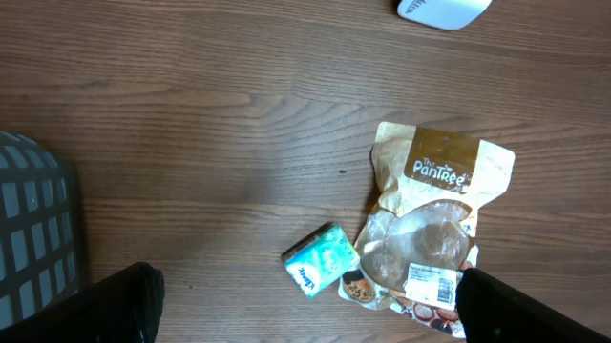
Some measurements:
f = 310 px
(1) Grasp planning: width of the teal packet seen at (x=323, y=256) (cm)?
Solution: 7.4 cm
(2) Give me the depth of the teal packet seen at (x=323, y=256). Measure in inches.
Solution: 13.5 in
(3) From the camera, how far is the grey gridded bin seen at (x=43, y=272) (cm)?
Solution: 23.1 cm
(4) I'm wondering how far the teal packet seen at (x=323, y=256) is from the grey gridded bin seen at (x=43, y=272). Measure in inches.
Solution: 9.6 in
